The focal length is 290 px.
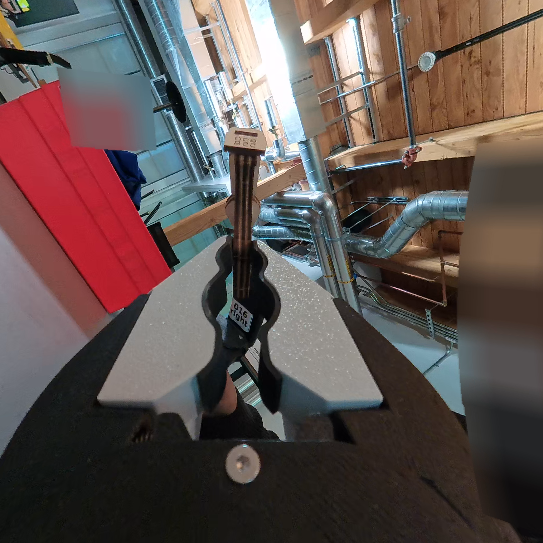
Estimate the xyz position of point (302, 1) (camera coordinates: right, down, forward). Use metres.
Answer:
(0.306, -2.741, 2.936)

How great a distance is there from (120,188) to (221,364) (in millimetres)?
352

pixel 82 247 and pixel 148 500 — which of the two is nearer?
pixel 148 500

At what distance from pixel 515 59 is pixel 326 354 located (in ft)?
9.432

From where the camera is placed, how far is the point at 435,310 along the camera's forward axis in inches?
127.77

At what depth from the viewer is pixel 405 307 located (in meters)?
3.506

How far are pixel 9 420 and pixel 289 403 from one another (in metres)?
0.127

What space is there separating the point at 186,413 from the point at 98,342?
0.031 meters

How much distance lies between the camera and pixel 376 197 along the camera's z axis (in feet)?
11.686

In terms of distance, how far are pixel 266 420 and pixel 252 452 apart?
3.198 m

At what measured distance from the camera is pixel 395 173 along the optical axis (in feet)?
10.443

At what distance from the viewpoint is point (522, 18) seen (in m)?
1.875

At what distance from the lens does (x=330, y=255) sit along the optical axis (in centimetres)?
315.9

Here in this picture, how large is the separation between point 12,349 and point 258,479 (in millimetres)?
163

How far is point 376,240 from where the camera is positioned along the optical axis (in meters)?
2.901

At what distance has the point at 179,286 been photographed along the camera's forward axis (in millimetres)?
96

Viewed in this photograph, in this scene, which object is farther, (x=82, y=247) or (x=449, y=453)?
(x=82, y=247)

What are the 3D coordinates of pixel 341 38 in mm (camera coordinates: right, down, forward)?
(671, -2283, 2866)

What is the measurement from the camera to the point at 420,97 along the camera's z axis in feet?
8.534

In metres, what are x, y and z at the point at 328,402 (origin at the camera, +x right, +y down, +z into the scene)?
(0.012, 0.029, 0.066)
